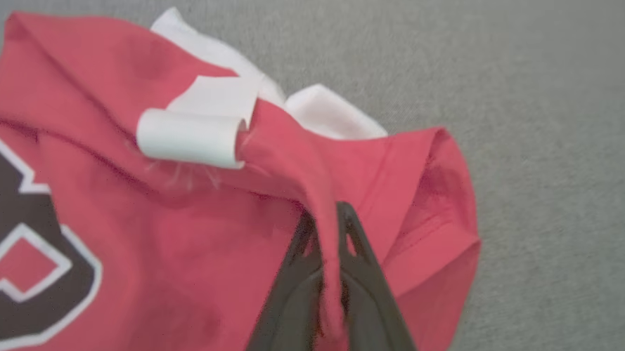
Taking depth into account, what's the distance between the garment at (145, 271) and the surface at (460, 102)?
7 inches.
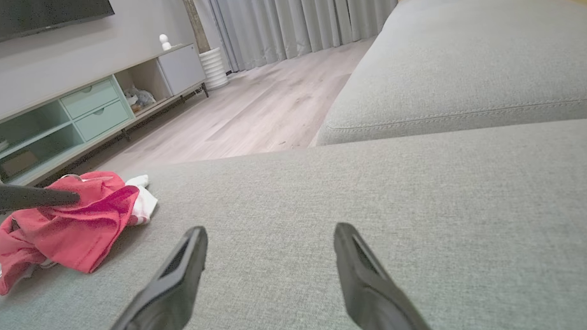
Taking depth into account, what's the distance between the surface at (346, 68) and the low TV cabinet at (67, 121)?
76 inches.
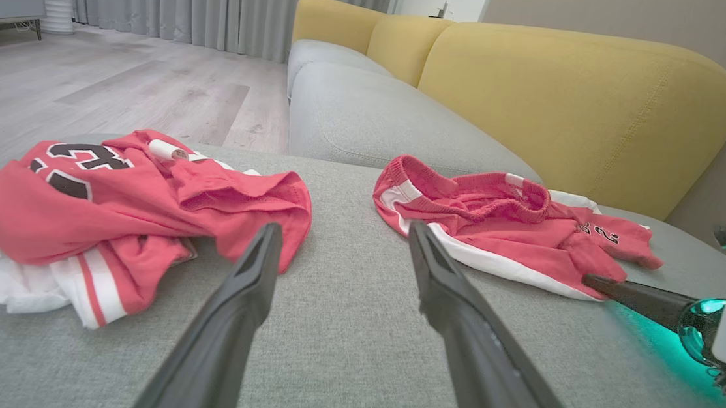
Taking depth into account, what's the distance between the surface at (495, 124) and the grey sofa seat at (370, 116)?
19 inches.
